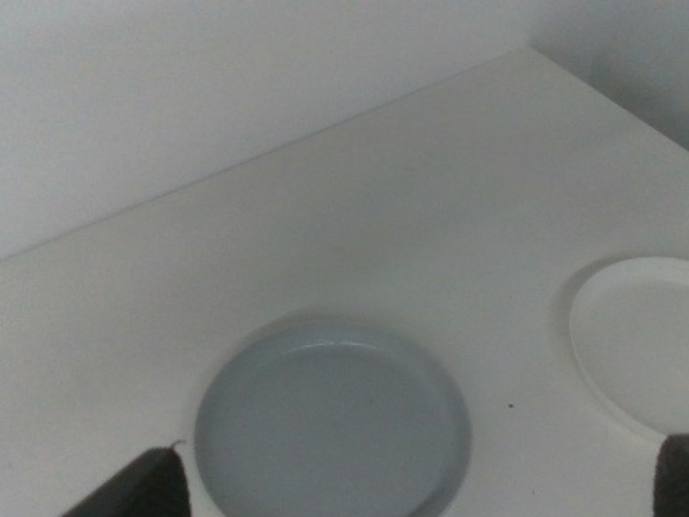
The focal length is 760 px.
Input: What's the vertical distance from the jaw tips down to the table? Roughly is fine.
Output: 36 centimetres.
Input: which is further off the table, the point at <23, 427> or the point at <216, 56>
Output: The point at <216, 56>.
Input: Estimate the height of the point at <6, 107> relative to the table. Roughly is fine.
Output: 13 centimetres.
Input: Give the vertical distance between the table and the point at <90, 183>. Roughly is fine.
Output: 4 centimetres.
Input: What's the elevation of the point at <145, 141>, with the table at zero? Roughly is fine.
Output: 6 centimetres.
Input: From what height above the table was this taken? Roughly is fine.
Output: 47 centimetres.
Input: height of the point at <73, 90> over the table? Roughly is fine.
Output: 13 centimetres.
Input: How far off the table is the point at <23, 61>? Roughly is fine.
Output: 16 centimetres.
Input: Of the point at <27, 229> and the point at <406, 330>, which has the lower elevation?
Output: The point at <406, 330>.
